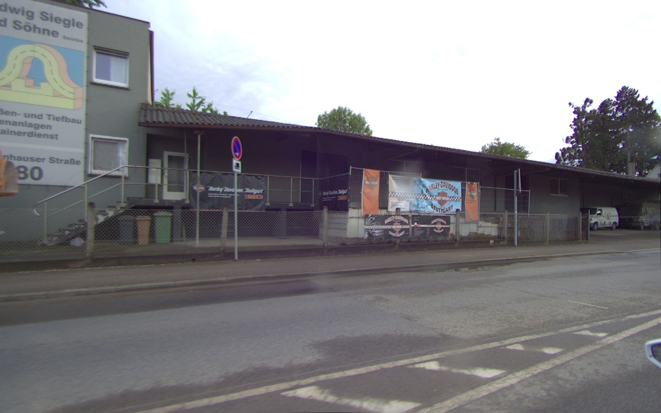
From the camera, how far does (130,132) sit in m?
12.8

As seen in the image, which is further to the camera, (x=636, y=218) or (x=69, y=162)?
(x=636, y=218)

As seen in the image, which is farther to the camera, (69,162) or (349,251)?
(69,162)

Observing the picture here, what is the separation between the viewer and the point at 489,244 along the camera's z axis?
14606mm

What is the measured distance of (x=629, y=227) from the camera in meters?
28.2

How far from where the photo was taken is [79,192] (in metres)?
12.1

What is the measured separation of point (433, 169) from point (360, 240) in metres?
9.46

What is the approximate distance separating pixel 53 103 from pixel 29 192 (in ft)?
10.0

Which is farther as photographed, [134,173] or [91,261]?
[134,173]

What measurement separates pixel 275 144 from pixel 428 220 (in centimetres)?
752

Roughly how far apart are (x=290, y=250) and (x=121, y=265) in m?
4.34

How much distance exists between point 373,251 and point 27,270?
888cm

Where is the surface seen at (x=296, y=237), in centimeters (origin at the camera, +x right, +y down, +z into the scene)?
(-149, 112, 1390)

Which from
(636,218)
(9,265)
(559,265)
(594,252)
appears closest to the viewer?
(9,265)

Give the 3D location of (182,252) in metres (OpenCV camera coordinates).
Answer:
(-3.93, 1.10, 8.89)

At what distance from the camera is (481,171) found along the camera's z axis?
873 inches

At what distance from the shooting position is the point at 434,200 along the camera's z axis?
14.5m

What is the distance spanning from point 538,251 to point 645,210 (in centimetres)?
2762

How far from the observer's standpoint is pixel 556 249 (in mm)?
13784

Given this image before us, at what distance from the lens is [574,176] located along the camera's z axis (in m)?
27.7

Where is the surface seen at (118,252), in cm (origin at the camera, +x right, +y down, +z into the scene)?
(-575, 112, 909)

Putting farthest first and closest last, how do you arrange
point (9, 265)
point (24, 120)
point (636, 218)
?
1. point (636, 218)
2. point (24, 120)
3. point (9, 265)

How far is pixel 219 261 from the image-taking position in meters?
8.86
